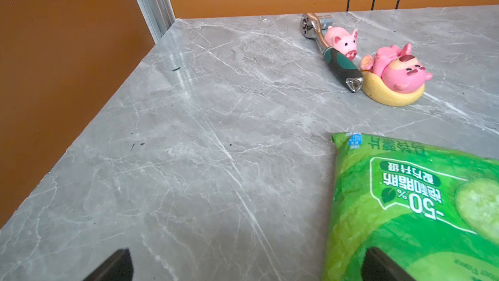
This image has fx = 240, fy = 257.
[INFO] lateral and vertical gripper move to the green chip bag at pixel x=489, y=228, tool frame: right: 6 in, down: 1 in
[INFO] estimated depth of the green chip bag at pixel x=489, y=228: 6 in
